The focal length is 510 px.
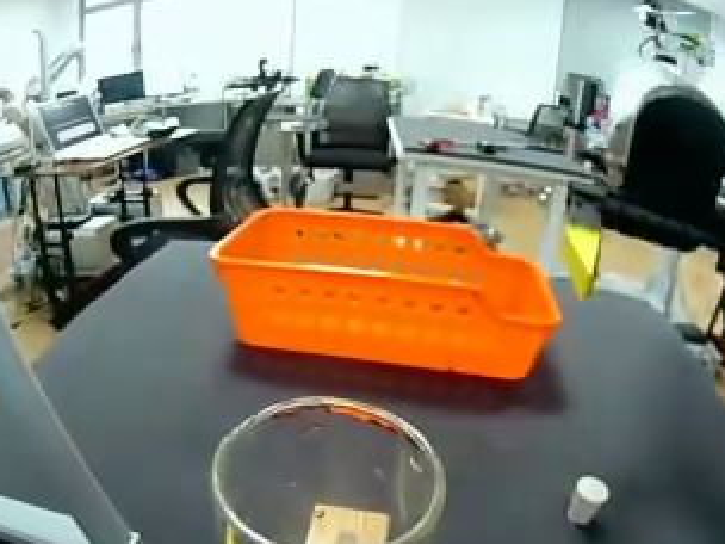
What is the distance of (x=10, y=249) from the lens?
117.89 inches

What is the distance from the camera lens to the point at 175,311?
503 mm

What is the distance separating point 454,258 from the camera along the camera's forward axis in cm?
52.6

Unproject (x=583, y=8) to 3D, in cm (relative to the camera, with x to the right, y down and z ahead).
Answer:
(220.4, -289.7, 442.7)

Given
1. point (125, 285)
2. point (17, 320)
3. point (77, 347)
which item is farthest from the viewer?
point (17, 320)

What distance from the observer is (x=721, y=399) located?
420 millimetres

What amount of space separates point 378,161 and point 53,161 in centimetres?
173.9

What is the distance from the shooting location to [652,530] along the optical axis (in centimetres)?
26.6

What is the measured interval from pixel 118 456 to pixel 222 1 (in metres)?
5.61

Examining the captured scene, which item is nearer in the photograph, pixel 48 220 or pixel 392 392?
pixel 392 392

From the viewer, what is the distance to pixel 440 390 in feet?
1.32

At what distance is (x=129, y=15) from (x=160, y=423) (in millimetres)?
6225

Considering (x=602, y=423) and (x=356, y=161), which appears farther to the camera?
(x=356, y=161)

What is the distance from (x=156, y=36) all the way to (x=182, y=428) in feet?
19.43

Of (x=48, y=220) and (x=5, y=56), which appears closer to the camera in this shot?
(x=48, y=220)

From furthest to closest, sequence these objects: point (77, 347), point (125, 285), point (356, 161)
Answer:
point (356, 161) → point (125, 285) → point (77, 347)

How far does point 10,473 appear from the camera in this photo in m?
0.28

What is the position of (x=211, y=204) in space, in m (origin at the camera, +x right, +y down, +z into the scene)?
(-0.388, -0.190, 1.282)

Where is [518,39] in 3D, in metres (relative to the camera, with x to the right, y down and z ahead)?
(1.539, -2.467, 4.649)

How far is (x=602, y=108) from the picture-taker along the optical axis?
454.4 cm

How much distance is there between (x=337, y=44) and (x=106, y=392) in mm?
5087

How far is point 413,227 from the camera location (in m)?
0.52

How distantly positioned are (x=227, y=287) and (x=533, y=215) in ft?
12.64
